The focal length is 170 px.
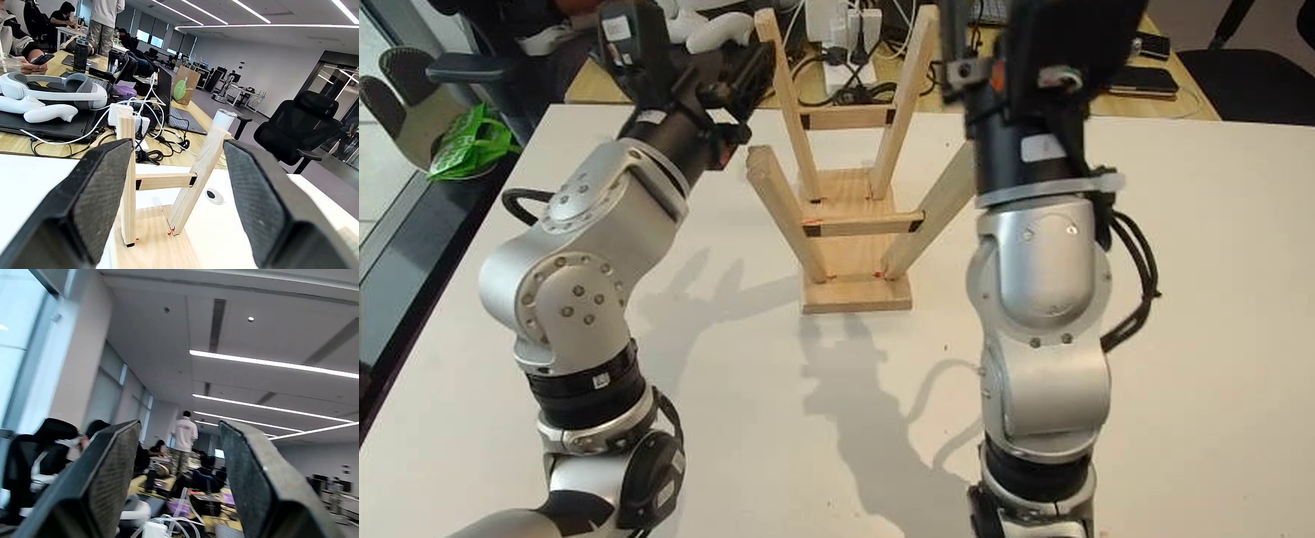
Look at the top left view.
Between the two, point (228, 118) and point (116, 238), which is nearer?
point (116, 238)

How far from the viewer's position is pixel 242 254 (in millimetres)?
364

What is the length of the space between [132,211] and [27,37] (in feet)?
4.01

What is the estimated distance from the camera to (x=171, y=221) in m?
0.33

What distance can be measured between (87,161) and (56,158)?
43.3 cm

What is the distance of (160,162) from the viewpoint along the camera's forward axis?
566mm

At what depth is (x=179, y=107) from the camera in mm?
1252

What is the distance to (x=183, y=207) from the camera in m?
0.31

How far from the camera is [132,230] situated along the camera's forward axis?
26.6 cm

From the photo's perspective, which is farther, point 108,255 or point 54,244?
point 108,255

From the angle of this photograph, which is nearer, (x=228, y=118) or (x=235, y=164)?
(x=235, y=164)

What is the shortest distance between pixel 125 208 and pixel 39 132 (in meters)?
0.38

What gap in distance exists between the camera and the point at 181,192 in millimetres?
313

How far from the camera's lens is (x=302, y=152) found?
1.19 meters

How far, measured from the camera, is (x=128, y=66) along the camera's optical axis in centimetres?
94.8

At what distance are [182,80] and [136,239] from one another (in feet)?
4.04

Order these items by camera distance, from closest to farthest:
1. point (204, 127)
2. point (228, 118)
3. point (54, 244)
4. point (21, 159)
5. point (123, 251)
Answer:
point (54, 244) → point (123, 251) → point (21, 159) → point (228, 118) → point (204, 127)

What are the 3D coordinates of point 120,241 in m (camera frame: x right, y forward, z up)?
(-0.095, 0.278, -0.167)

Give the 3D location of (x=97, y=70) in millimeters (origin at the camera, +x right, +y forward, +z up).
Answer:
(-562, 1185, 477)

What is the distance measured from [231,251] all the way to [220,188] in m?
0.20

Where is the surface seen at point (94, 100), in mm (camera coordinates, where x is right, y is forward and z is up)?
(-299, 606, 139)

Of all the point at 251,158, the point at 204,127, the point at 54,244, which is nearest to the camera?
the point at 54,244

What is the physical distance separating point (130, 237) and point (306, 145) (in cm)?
167.7
